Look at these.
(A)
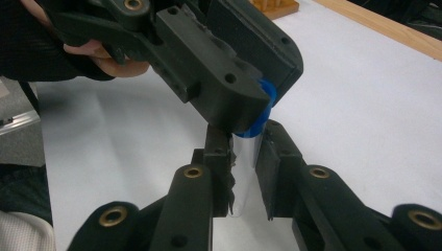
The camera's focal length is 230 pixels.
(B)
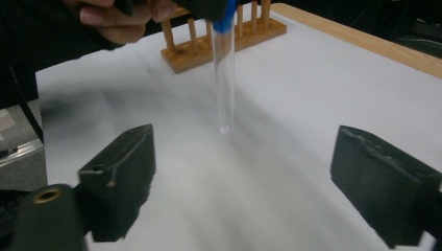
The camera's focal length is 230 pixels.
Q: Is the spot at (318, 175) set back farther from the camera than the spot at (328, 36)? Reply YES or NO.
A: NO
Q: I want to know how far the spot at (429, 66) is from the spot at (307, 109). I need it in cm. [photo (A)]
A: 19.9 centimetres
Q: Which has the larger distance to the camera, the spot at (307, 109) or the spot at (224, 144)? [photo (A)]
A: The spot at (307, 109)
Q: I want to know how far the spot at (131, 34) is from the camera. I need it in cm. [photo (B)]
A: 19.7 centimetres
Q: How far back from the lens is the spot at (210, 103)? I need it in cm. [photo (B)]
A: 32.1 centimetres
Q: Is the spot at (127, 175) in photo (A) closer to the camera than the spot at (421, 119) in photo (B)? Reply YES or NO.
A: YES
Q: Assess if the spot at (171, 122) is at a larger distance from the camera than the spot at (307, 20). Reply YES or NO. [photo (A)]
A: NO
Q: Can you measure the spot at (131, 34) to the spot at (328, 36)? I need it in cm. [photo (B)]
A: 37.9 centimetres
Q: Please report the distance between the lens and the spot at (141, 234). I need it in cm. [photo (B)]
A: 20.3 centimetres
